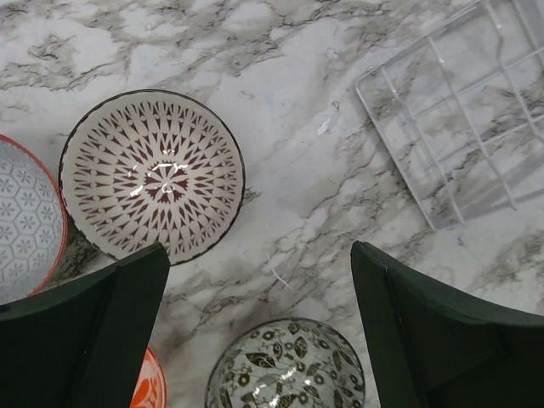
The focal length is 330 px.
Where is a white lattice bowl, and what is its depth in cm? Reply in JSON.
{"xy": [151, 169], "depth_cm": 25.6}
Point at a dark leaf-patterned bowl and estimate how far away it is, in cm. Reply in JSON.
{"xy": [293, 363], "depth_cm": 29.0}
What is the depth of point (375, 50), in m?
0.299
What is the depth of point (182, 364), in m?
0.277
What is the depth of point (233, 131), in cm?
27.9
